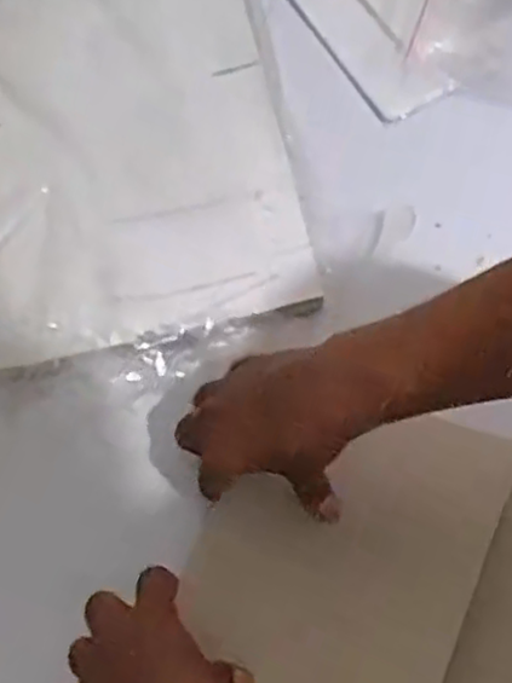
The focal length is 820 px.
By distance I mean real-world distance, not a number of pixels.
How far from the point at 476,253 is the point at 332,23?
22.0 cm

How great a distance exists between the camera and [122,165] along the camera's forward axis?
57.5 cm

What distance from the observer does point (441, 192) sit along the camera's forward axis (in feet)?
1.862

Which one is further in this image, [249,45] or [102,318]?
[249,45]

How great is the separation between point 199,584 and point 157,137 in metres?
0.311

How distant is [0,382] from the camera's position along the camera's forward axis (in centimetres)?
53.0

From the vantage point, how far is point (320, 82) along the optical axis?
603 millimetres

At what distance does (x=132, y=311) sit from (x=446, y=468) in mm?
221

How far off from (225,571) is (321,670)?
7.8 cm

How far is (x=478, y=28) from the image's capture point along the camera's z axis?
61.0 centimetres

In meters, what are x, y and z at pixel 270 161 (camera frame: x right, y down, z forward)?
(0.010, -0.128, 0.577)

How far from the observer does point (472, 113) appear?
594 millimetres

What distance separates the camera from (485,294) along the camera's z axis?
361 mm

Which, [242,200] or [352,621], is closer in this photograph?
[352,621]

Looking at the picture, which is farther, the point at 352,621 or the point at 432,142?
the point at 432,142

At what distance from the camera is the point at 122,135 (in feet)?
1.919

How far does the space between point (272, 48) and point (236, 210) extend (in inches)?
5.55

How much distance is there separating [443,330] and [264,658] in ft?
0.745

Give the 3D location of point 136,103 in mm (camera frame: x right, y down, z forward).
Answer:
(-89, -176, 598)

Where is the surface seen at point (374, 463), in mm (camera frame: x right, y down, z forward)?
(73, 76, 509)

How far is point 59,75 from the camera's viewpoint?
60.4 cm
